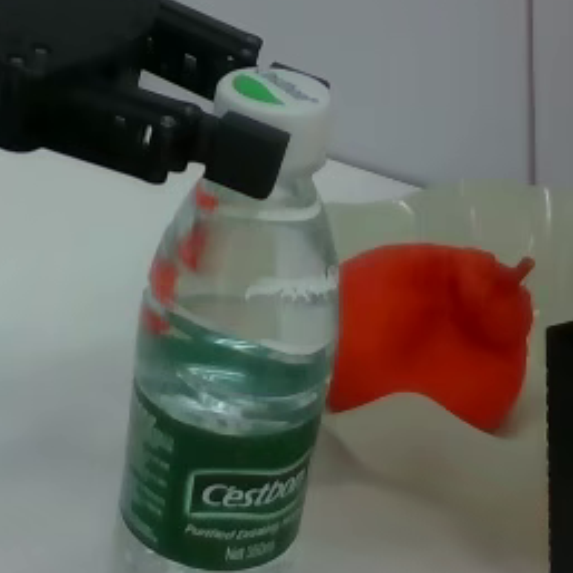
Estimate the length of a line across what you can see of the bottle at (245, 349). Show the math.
Real size ~ 5.8 cm
Opposite edges: (138, 336), (333, 360)
Apparent size = sqrt((333 - 138)**2 + (360 - 336)**2) = 196 px
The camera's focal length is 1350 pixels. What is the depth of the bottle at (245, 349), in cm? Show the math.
Depth = focal length * real size / apparent size = 1350 * 5.8 / 196 = 39.9 cm
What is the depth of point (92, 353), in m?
0.65
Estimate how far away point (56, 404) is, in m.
0.61
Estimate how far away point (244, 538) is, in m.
0.42
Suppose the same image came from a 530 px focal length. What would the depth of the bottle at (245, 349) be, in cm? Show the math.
Depth = focal length * real size / apparent size = 530 * 5.8 / 196 = 15.7 cm
